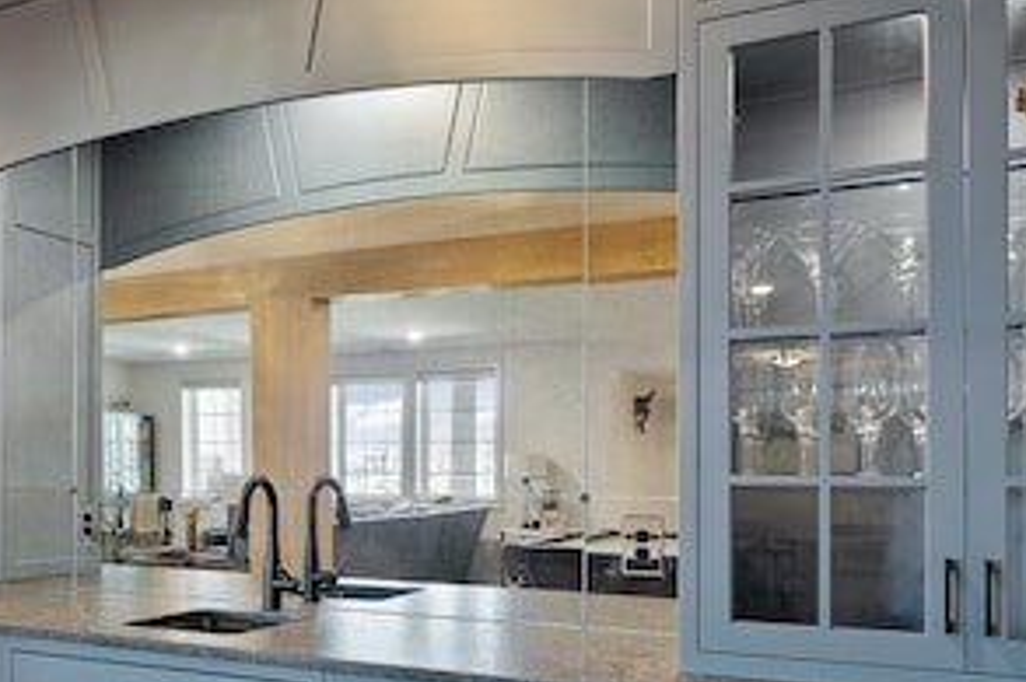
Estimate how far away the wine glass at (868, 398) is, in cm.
196.8
